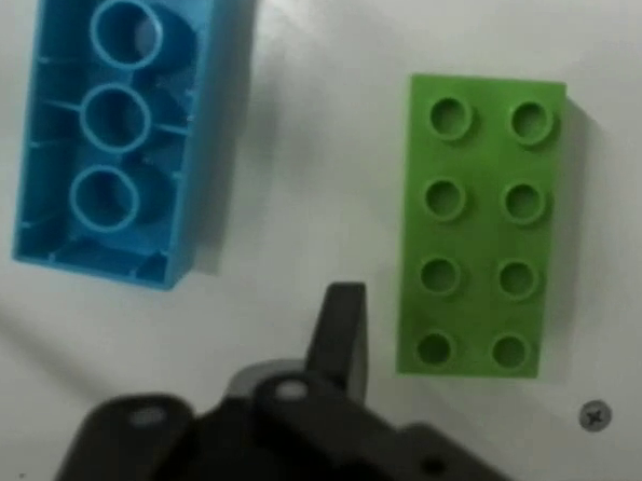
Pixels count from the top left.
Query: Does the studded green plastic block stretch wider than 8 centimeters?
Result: No.
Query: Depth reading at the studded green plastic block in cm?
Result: 17.0 centimeters.
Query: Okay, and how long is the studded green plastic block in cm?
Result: 6.5 centimeters.
